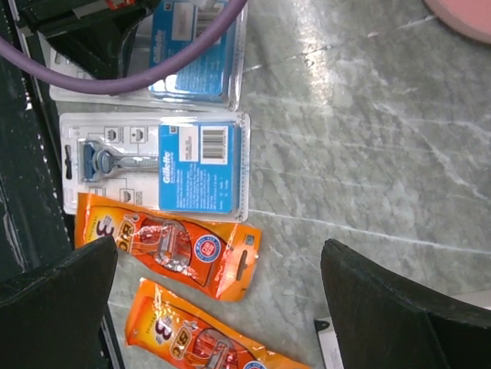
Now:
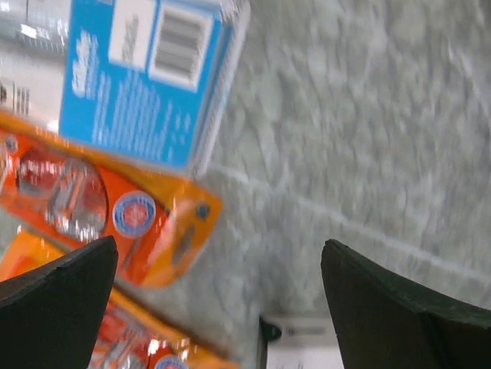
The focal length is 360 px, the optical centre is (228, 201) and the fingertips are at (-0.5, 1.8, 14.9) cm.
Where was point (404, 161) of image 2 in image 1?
[375, 176]
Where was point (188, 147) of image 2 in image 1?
[230, 198]
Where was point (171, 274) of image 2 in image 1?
[238, 289]
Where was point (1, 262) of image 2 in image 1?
[131, 306]
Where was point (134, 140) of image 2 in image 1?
[199, 200]
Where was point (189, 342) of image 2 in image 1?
[264, 348]
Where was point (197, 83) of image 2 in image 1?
[227, 161]
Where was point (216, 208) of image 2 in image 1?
[258, 236]
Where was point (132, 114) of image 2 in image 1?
[196, 186]
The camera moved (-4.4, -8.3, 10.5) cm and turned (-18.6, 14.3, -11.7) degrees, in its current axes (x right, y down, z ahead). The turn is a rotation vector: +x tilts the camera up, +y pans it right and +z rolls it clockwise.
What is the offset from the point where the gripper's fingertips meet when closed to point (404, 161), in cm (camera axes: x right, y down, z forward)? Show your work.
Match in image 1: (375, 176)
Lens distortion: small
Without the rotation = (375, 176) rotated by (18.6, -14.3, 11.7) degrees = (298, 80)
Parallax in x = 298 − 404 = -106 px
Pixels from centre = 298 − 228 = 70 px
Depth = (focal length × move right − pixels from centre × move ahead) ÷ parallax = (360 × (-4.4) − 70 × 10.5) ÷ (-106) = (-1584 − 735) ÷ (-106) = -2319 ÷ (-106) = 21.9 cm
Right of the camera = (x − centre x) × depth ÷ focal length = (404 − 228) × 21.9 ÷ 360 = 10.7 cm
Down from the camera = (y − centre y) × depth ÷ focal length = (161 − 201) × 21.9 ÷ 360 = -2.4 cm
From the fingertips = (right, down, depth) − fingertips = (10.7, -2.4, 21.9) − (-0.5, 1.8, 14.9) = (11.2, -4.2, 7.0) cm
Between the fingers? no
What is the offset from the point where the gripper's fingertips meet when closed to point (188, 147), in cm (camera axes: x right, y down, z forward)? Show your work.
Match in image 1: (230, 198)
Lens distortion: small
Without the rotation = (230, 198) rotated by (18.6, -14.3, 11.7) degrees = (149, 65)
Parallax in y = 65 − 147 = -82 px
Pixels from centre = 65 − 201 = -136 px
Depth = (focal length × move down − pixels from centre × move ahead) ÷ parallax = (360 × (-8.3) − (-136) × 10.5) ÷ (-82) = (-2988 − (-1428)) ÷ (-82) = -1560 ÷ (-82) = 19.0 cm
Right of the camera = (x − centre x) × depth ÷ focal length = (188 − 228) × 19.0 ÷ 360 = -2.1 cm
Down from the camera = (y − centre y) × depth ÷ focal length = (147 − 201) × 19.0 ÷ 360 = -2.9 cm
From the fingertips = (right, down, depth) − fingertips = (-2.1, -2.9, 19.0) − (-0.5, 1.8, 14.9) = (-1.6, -4.7, 4.1) cm
Between the fingers? no
